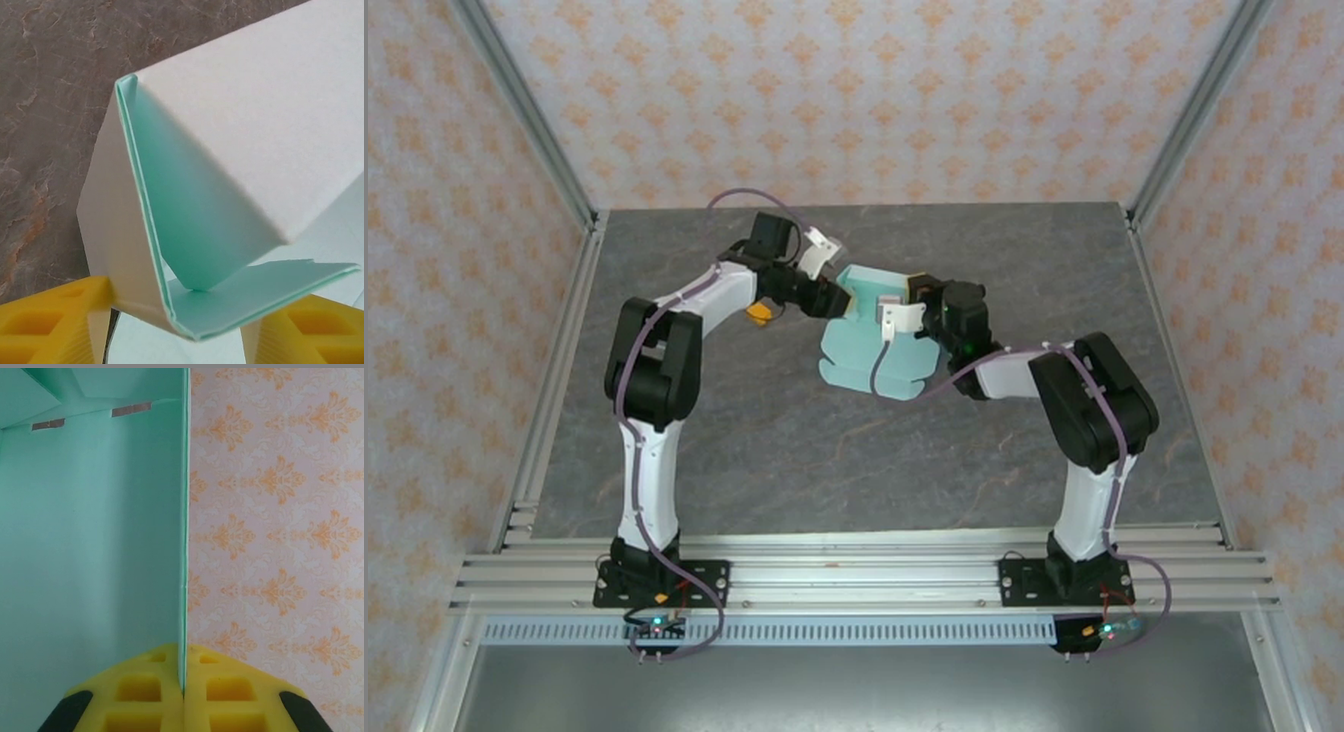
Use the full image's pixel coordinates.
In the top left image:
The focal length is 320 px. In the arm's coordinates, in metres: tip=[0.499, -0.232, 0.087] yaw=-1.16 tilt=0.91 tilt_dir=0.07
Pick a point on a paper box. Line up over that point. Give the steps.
Paper box: at (278, 100)
Where the gripper would land: (173, 290)
Offset right in the picture ≈ 0.001 m
Offset up in the picture ≈ 0.032 m
Picture right, in the arm's axes = (cos(yaw), sin(yaw)) = (cos(-1.16), sin(-1.16)) = (0.399, -0.917)
Picture up, in the arm's axes = (-sin(yaw), cos(yaw)) = (0.917, 0.399)
Move = offset right · picture right + offset up · picture up = 0.001 · (0.399, -0.917) + 0.032 · (0.917, 0.399) = (0.030, 0.012) m
New position = tip + move = (0.499, -0.232) + (0.030, 0.012) = (0.529, -0.220) m
Length of the move = √(0.030² + 0.012²) = 0.032 m
Lined up before moving (within 0.02 m)? 0.032 ≥ 0.02, so no
